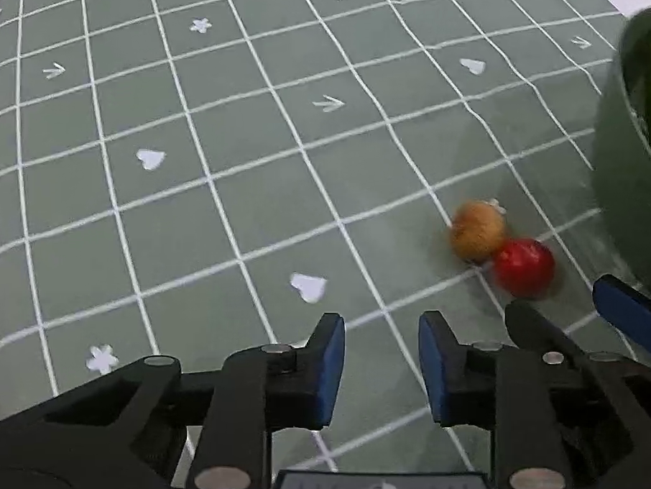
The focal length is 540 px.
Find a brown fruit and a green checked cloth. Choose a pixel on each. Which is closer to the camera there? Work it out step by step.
Brown fruit: at (478, 230), depth ~ 23.4 cm
Green checked cloth: at (250, 42), depth ~ 31.0 cm
Depths: 23.4 < 31.0
Closer to the camera: brown fruit
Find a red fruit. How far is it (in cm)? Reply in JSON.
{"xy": [524, 268], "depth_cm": 22.7}
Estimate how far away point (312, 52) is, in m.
0.311
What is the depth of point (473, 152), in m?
0.285
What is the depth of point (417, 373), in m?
0.218
